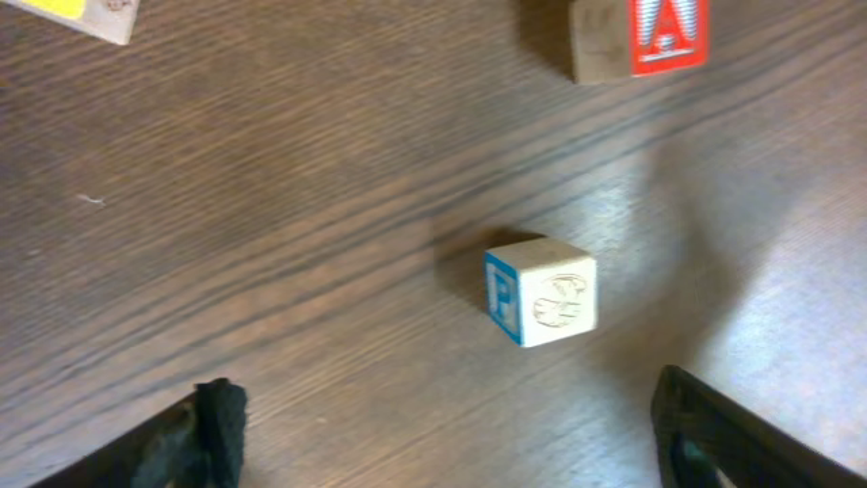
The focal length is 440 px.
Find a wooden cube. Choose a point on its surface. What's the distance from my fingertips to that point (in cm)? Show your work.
Where the fingertips would meet: pixel (430, 400), depth ≈ 9.5 cm
Wooden cube: pixel (640, 38), depth ≈ 14.1 cm
Ahead = object depth - fingertip depth = 14.1 - 9.5 = 4.6 cm
Right of the fingertips ≈ 6.7 cm
Down from the fingertips ≈ -10.0 cm
Total distance = sqrt(ahead^2 + right^2 + down^2) = sqrt(4.6^2 + 6.7^2 + (-10.0)^2) = 12.9 cm
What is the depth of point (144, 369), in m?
0.15
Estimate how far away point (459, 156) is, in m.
0.16
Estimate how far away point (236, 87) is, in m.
0.14
